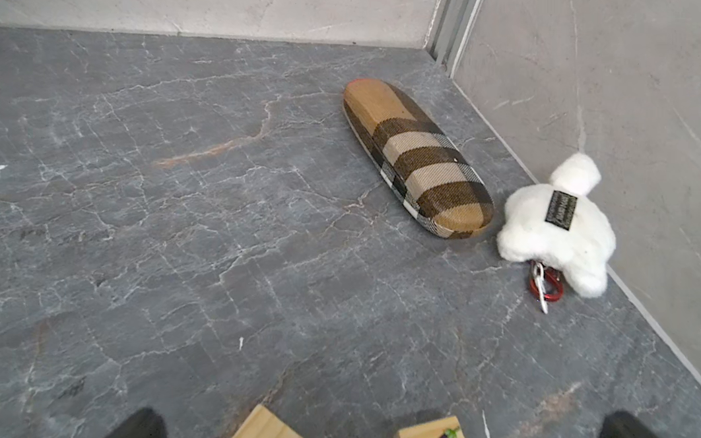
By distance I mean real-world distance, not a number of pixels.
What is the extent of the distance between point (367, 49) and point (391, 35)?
0.247 ft

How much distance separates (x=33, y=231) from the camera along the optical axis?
0.833 ft

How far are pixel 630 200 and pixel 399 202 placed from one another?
21.8cm

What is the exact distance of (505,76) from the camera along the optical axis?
48.5 centimetres

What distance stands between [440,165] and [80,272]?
21.5 cm

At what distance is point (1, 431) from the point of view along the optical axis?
19.5 cm

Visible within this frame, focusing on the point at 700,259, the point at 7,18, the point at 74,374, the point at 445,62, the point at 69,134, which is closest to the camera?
the point at 74,374

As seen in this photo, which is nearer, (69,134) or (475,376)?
(475,376)

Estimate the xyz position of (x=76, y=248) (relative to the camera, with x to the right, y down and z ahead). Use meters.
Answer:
(-0.144, 0.013, 0.253)

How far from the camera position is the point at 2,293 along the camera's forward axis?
23.0cm

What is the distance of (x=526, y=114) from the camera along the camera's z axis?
46.6 centimetres

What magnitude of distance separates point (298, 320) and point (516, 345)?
129mm

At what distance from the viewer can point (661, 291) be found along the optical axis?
35.7 cm

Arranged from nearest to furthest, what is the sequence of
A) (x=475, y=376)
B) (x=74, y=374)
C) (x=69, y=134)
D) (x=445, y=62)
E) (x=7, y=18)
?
(x=74, y=374)
(x=475, y=376)
(x=69, y=134)
(x=7, y=18)
(x=445, y=62)

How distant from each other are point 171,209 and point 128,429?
0.668 feet

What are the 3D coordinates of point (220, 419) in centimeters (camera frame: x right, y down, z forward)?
(-5.6, 8.1, 21.1)

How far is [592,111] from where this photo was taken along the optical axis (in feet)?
1.293

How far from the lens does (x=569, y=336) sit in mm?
275

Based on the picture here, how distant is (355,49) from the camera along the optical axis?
465 mm

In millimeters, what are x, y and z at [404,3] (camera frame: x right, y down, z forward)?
(65, -241, 504)

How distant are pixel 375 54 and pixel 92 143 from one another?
28.1cm

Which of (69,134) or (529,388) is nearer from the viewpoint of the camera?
(529,388)

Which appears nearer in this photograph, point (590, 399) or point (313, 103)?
point (590, 399)
